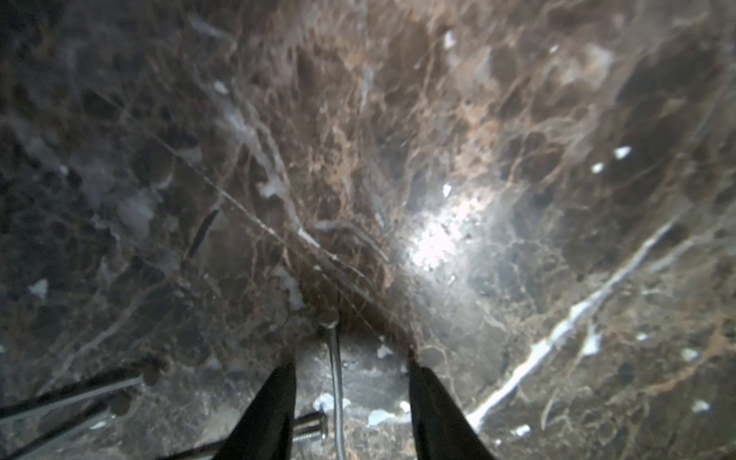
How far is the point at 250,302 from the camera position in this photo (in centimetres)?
8.9

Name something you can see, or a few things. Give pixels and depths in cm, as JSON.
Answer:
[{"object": "desktop", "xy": [435, 154], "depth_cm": 8.2}]

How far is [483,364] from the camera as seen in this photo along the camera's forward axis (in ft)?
0.342

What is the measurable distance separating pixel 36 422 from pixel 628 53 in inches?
8.63

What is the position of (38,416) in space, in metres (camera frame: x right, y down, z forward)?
(-0.116, 0.062, 0.092)

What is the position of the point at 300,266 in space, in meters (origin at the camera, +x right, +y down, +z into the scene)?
(-0.022, 0.011, 0.087)

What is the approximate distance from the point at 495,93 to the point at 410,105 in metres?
0.024

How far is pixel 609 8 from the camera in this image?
76 mm

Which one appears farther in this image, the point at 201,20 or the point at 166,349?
the point at 166,349

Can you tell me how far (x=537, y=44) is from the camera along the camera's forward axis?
0.077m

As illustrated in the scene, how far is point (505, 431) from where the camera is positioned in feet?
0.373

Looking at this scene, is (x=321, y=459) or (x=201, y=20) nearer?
(x=201, y=20)

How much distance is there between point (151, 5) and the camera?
0.213 ft

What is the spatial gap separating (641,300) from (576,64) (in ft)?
0.261

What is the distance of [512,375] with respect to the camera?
0.107m

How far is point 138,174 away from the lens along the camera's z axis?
0.246ft

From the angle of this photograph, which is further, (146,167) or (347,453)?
(347,453)

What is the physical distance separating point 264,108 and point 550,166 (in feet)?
0.280
